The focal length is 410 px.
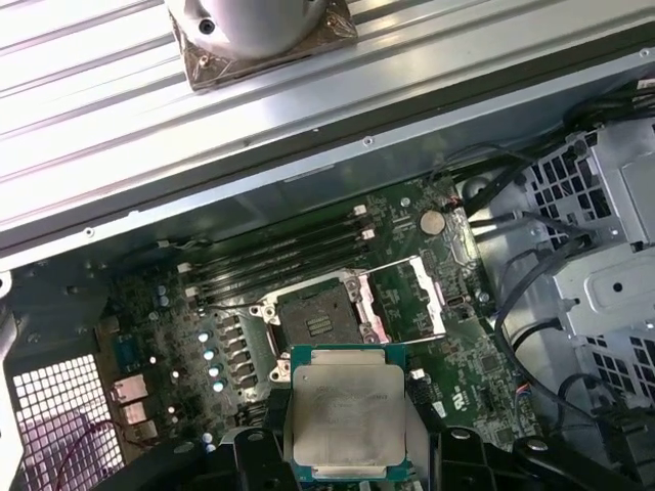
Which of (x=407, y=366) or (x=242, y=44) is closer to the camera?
(x=407, y=366)

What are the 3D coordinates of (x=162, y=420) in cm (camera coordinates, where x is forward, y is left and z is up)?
(32.4, 13.1, -13.8)

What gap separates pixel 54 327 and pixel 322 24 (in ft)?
1.053

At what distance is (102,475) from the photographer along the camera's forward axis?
267mm

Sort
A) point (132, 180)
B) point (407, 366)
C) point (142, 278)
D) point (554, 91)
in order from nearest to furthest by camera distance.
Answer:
point (554, 91) → point (407, 366) → point (142, 278) → point (132, 180)

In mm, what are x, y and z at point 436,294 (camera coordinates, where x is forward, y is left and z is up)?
(331, -91, -36)

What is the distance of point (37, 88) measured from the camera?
0.379 m

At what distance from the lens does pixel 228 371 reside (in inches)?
12.99

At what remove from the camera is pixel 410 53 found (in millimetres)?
371

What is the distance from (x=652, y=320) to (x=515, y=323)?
101 millimetres

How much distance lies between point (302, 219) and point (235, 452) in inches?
9.60

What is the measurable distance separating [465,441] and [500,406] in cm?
25.2

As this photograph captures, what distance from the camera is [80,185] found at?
0.368m

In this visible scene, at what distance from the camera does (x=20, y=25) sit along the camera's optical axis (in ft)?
1.269

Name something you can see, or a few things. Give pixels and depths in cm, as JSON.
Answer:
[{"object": "socket", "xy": [316, 323], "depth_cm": 32.8}]

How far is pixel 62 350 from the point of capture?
26.5 cm

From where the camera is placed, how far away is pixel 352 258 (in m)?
0.334

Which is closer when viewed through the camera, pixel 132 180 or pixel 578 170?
pixel 578 170
